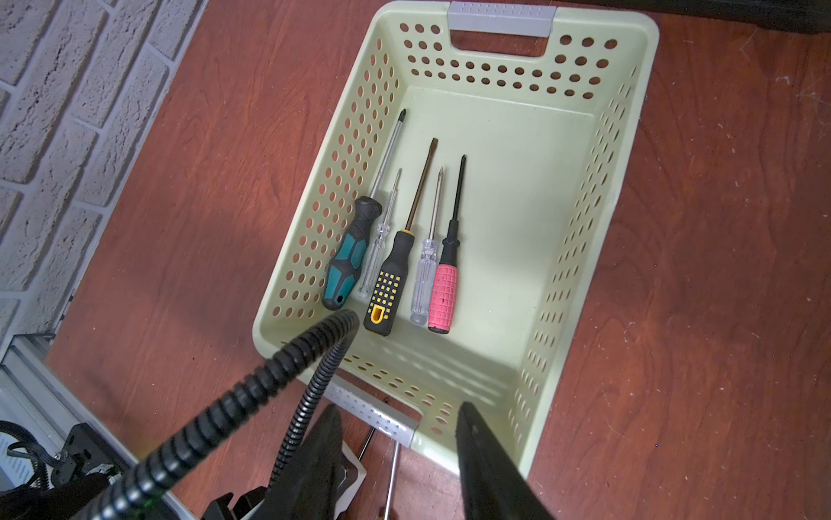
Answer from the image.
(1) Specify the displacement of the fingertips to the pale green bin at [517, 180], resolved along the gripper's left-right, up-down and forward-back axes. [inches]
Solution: Right: 4.0 inches; up: 1.0 inches; forward: 8.3 inches
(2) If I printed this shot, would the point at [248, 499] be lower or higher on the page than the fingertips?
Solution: Lower
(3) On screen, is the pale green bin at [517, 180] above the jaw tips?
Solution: Yes
